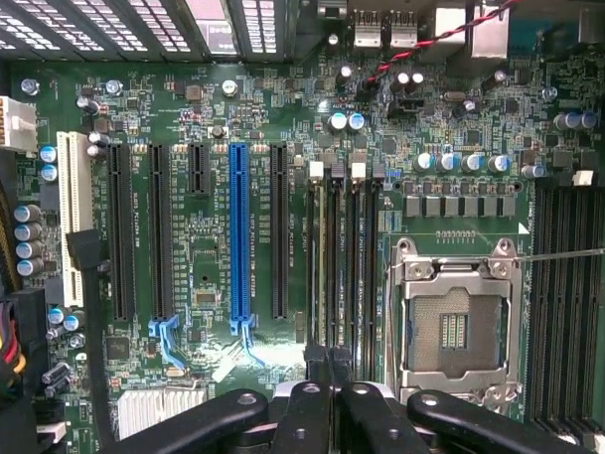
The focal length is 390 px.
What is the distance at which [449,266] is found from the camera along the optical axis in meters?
0.211

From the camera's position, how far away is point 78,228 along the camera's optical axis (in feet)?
0.621

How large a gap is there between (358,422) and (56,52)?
0.207 metres

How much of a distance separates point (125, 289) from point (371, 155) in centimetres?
14.6

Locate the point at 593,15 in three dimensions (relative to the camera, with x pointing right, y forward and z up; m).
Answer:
(0.138, 0.184, 0.100)

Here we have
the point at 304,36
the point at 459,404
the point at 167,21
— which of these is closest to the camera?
the point at 459,404

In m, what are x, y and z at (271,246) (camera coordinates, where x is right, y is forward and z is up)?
(-0.016, 0.206, -0.010)

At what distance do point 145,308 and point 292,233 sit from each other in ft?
0.289

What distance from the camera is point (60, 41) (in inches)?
6.86

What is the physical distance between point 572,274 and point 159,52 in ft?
0.810

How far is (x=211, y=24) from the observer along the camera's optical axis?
16.0 cm

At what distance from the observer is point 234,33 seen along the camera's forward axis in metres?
0.168

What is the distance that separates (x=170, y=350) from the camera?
0.691ft

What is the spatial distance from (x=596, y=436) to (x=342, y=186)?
19.4 cm

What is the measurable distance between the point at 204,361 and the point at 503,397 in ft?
0.546

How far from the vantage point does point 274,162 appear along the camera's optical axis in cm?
20.1

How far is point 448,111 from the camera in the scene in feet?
0.682

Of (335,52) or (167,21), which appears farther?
(335,52)

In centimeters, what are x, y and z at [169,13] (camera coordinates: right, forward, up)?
(-5.1, 15.0, 8.2)

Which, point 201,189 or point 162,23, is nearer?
point 162,23

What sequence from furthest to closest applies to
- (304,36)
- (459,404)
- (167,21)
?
(304,36) → (167,21) → (459,404)

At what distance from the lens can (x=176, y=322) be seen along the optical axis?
8.12 inches
